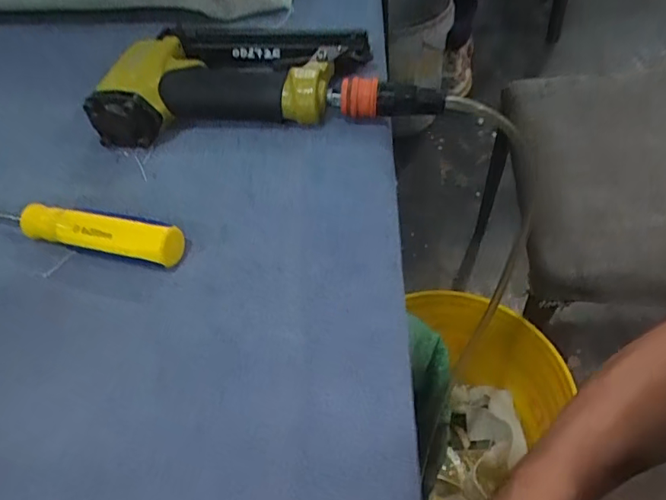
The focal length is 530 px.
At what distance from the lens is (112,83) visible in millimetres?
401

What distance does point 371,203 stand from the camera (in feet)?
1.119

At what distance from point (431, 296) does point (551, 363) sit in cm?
18.5

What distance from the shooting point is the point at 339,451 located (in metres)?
0.252

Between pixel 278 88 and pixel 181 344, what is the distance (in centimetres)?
20.7

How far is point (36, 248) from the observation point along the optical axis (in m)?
0.351

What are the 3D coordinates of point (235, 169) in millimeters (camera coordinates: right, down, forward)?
(-69, -57, 376)

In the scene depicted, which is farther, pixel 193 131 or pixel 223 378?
pixel 193 131

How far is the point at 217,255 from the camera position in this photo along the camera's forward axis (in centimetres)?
32.8

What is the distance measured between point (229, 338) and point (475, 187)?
1305 mm

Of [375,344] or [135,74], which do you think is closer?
[375,344]

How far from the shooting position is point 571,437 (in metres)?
0.338

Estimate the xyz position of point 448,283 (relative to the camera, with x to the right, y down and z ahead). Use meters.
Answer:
(0.281, 0.082, 1.288)

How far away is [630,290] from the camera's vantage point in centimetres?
68.6

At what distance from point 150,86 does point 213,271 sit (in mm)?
167

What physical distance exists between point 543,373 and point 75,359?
2.087 feet

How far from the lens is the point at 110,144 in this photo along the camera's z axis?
16.11 inches

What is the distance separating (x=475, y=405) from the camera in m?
0.860

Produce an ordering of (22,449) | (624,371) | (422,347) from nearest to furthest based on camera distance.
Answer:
(22,449)
(624,371)
(422,347)

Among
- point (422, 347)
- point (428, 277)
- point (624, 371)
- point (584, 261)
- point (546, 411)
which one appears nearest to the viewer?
point (624, 371)

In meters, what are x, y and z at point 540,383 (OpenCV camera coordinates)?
(0.296, 0.191, 0.757)

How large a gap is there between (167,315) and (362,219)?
130mm
